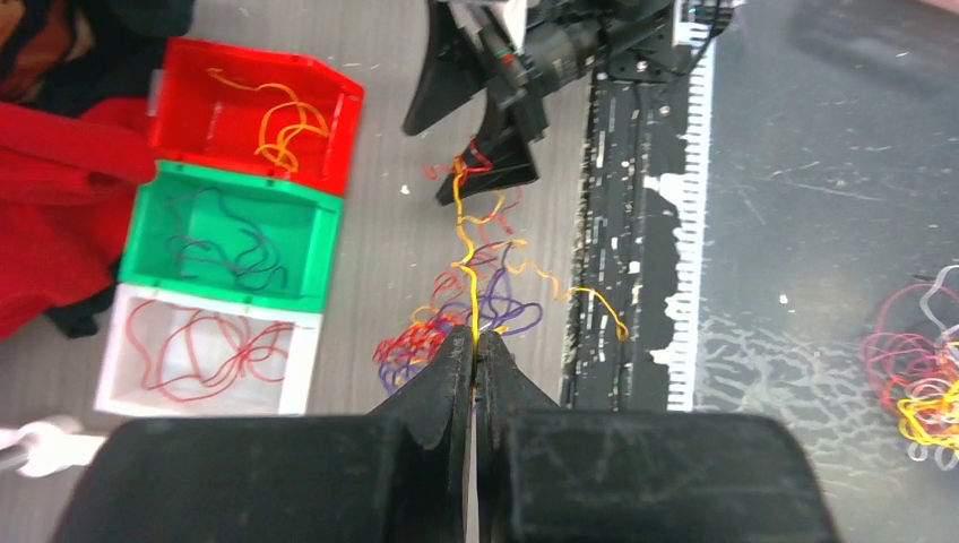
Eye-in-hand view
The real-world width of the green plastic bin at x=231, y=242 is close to 4.7 inches.
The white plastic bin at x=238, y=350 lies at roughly 20.7 inches from the camera.
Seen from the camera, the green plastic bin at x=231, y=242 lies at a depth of 20.9 inches.
